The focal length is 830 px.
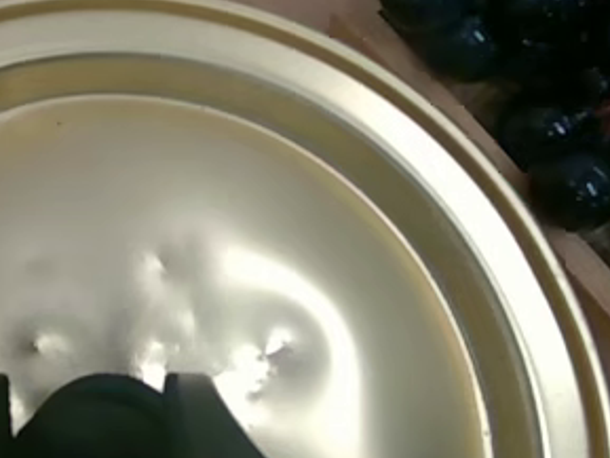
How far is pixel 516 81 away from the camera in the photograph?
204mm

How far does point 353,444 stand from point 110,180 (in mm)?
63

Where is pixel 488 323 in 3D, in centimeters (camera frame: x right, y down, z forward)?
(3.2, 1.7, 15.2)

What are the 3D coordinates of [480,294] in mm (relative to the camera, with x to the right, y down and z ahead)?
(30, 11, 153)

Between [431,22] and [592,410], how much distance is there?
0.089 m

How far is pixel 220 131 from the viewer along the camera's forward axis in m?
0.153

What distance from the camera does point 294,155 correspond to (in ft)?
0.507

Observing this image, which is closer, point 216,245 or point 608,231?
point 216,245

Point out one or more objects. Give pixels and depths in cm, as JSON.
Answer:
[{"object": "lid", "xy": [121, 273], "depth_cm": 14.3}]

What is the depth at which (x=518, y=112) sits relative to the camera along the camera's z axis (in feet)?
0.671

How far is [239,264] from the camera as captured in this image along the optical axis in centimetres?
14.7

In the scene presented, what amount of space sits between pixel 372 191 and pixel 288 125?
0.064 feet

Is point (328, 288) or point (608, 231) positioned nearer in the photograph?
point (328, 288)

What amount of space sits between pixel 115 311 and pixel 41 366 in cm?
1.6

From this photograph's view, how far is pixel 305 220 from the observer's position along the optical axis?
0.152 meters

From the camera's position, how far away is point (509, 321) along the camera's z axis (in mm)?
151

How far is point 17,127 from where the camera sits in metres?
0.148
